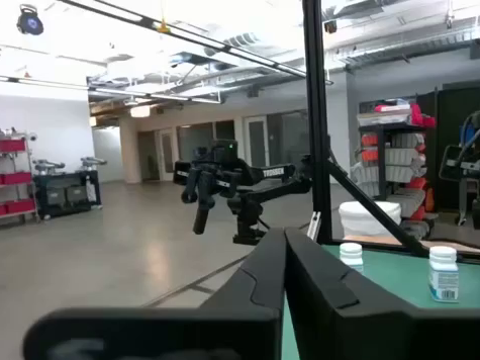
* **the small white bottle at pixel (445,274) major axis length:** 9.0 centimeters
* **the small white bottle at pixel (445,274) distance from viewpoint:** 52.7 centimeters
